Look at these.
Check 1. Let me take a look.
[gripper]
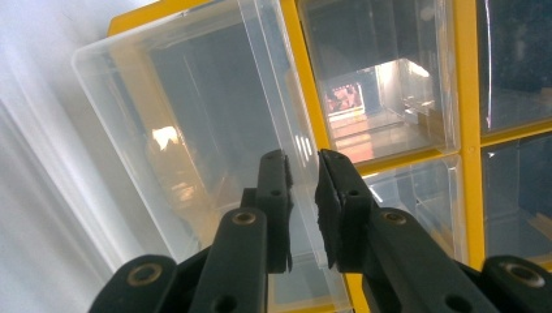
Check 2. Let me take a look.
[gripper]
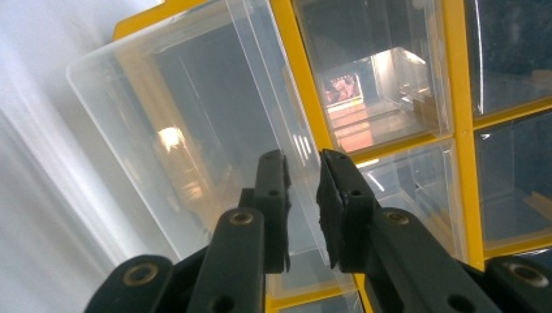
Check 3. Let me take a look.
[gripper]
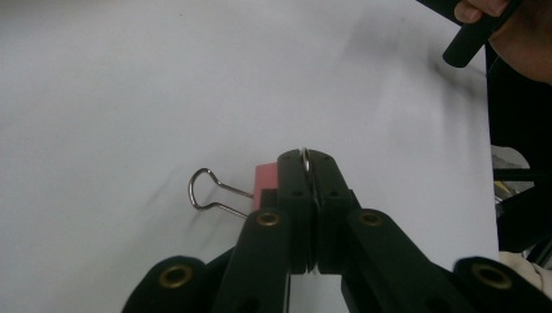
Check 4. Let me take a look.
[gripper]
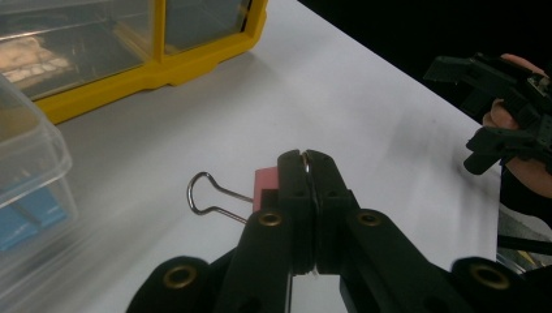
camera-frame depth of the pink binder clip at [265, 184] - 10 cm
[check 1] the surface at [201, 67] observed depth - 18 cm
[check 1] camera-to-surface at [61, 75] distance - 12 cm
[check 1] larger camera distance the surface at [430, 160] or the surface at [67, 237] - the surface at [430, 160]
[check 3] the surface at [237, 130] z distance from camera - 16 cm
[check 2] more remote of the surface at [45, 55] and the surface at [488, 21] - the surface at [488, 21]
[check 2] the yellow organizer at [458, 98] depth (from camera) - 18 cm
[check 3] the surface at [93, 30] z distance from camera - 17 cm
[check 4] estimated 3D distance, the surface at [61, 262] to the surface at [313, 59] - 35 cm
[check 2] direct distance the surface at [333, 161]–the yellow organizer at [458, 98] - 13 cm
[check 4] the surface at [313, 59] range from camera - 40 cm
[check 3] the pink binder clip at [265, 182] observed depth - 10 cm
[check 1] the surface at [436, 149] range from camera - 19 cm
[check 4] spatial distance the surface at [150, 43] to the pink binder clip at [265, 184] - 20 cm
